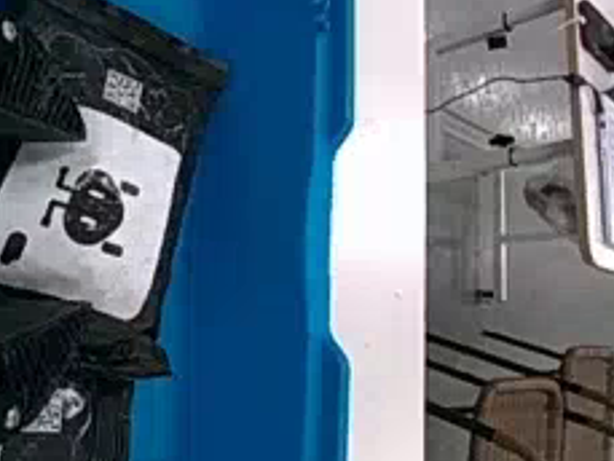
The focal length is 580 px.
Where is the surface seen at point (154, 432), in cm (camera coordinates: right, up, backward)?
(-6.4, -8.5, -24.1)

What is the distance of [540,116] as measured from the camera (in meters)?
2.721

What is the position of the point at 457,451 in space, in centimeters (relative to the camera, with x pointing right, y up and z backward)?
(50.5, -75.1, -201.3)

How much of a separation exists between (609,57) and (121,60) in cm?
99.2

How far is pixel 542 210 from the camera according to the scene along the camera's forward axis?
54.10 inches

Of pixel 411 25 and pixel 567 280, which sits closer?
pixel 411 25

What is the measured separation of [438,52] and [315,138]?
1.092 metres

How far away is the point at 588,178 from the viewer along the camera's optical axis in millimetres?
881

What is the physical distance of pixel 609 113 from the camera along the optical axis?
953 mm

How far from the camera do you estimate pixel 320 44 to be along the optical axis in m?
0.232

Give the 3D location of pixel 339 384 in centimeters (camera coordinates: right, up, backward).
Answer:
(1.1, -5.7, -21.6)

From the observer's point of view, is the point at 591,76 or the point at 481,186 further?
the point at 481,186

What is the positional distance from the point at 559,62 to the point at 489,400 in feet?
7.614

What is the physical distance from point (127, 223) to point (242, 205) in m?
0.050

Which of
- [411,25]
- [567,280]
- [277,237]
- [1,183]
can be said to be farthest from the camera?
[567,280]

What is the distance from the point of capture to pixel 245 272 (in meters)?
0.235

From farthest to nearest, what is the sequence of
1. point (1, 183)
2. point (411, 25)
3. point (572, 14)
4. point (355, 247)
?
point (572, 14)
point (411, 25)
point (355, 247)
point (1, 183)

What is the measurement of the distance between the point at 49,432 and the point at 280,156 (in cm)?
13.1

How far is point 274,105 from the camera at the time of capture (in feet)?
0.782

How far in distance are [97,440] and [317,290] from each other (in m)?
0.096

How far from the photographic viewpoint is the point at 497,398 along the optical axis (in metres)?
1.199

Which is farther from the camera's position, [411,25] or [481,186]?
[481,186]

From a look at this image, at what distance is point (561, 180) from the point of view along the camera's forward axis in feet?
4.275
